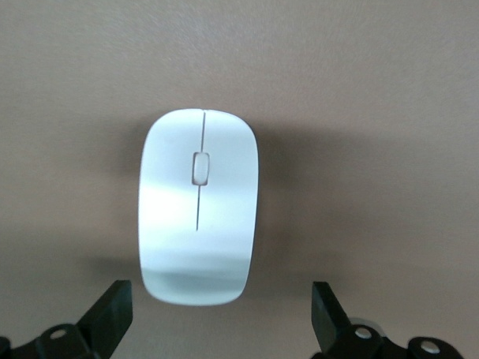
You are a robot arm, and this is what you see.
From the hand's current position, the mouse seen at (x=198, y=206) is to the left.
